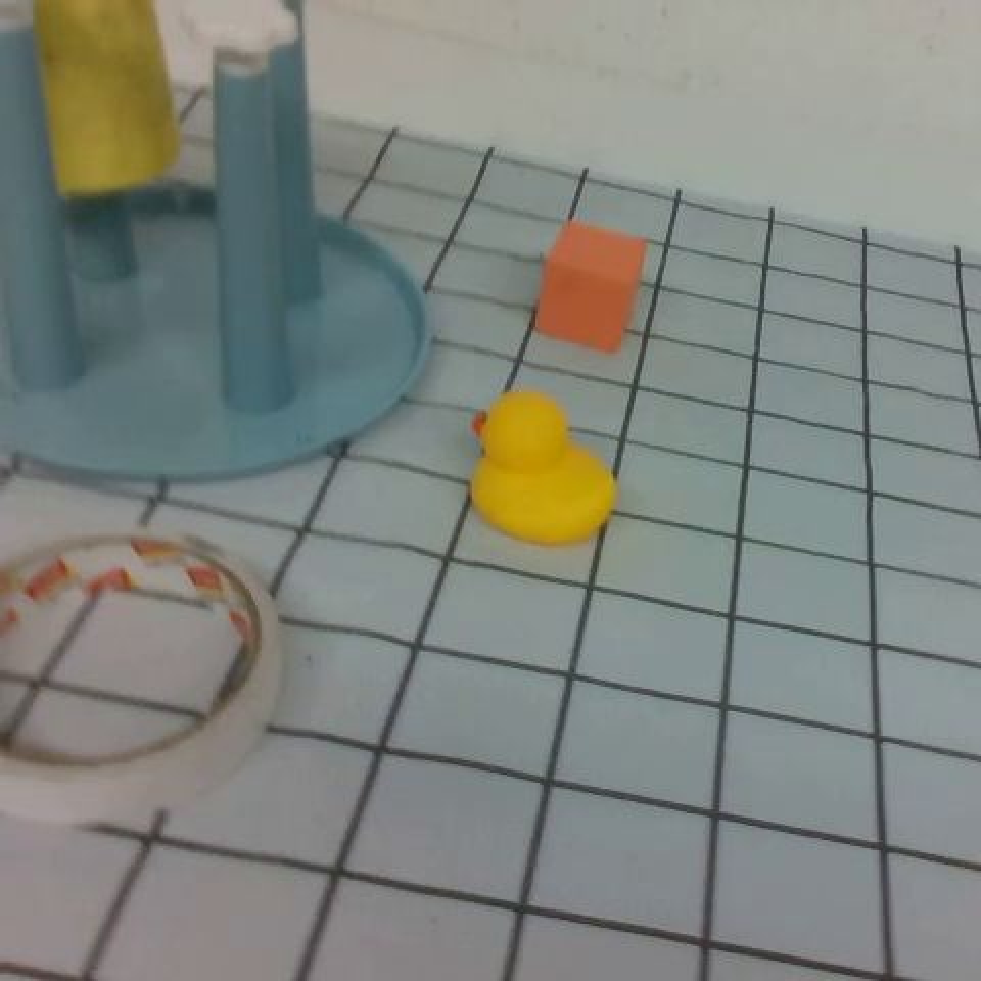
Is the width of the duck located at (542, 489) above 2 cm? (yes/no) Yes.
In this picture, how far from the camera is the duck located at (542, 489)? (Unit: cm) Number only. 41.4
